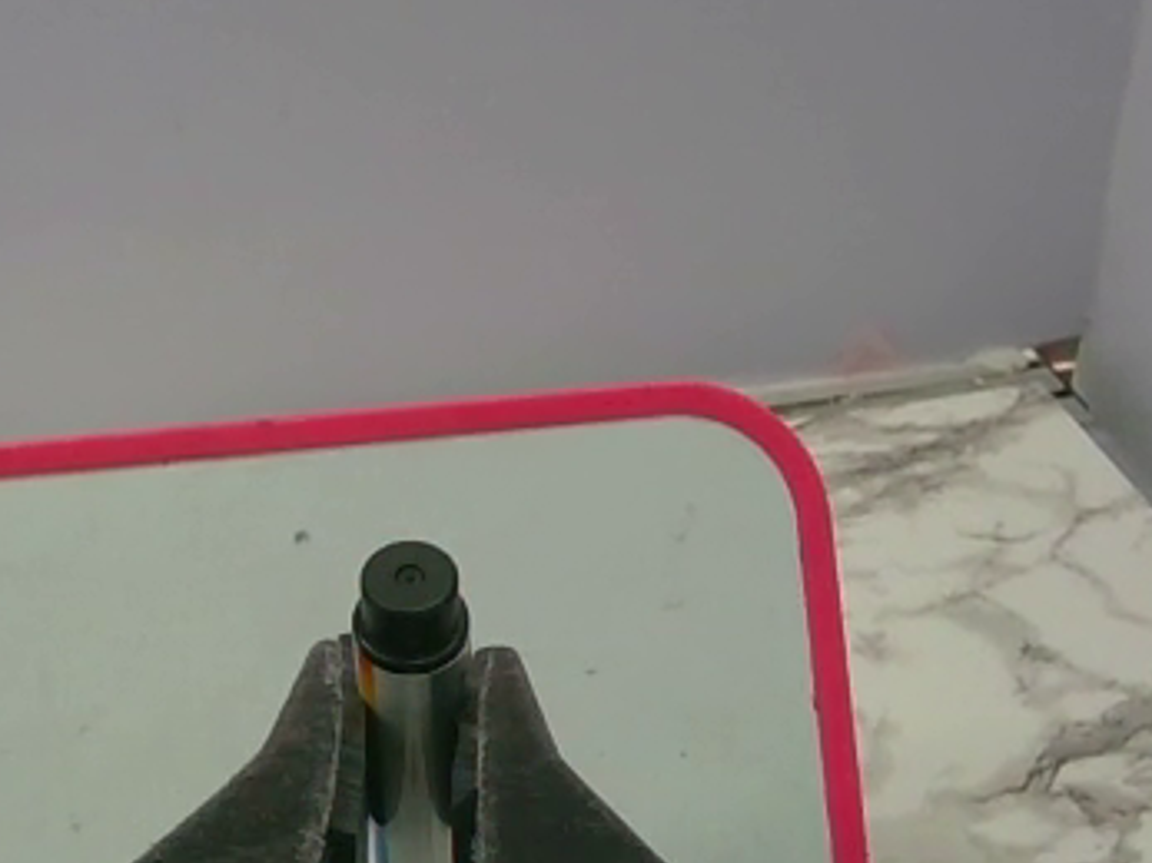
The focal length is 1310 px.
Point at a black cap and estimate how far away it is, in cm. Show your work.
Location: (406, 619)
Opposite edges: (410, 542), (410, 672)
Apparent size = 672 - 542 = 130 px
Actual size ≈ 1.2 cm
Distance = focal length · actual size / apparent size = 1310 · 1.2 / 130 = 12.1 cm
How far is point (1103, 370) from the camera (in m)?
0.649
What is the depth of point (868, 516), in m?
0.566
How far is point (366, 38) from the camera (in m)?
0.544
